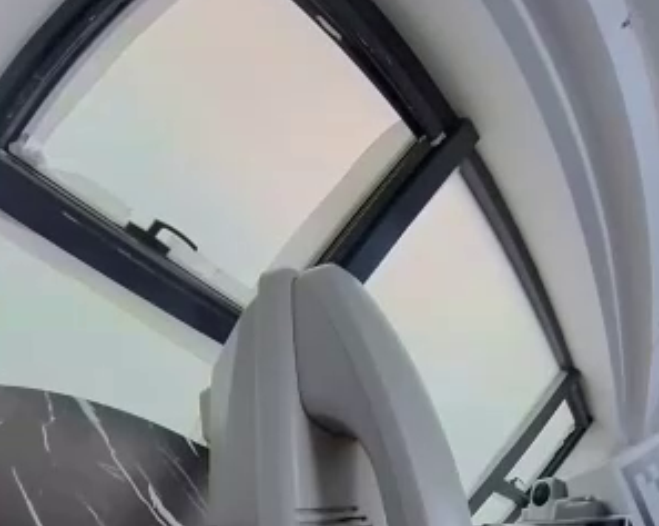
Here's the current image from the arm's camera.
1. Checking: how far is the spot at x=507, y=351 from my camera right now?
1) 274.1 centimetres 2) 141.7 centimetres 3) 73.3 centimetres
2
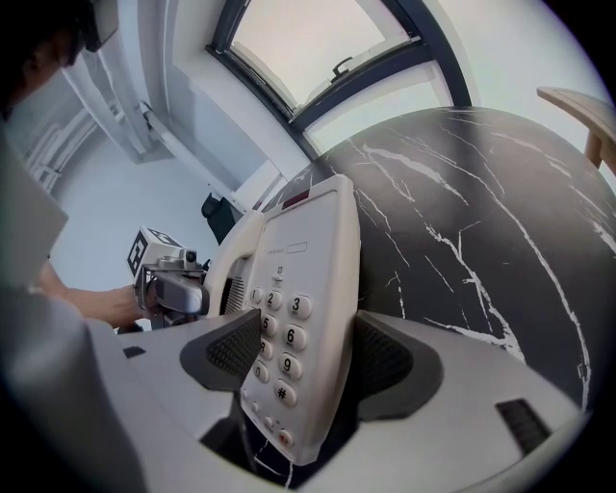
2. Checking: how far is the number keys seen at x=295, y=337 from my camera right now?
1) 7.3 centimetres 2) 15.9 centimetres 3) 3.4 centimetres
1
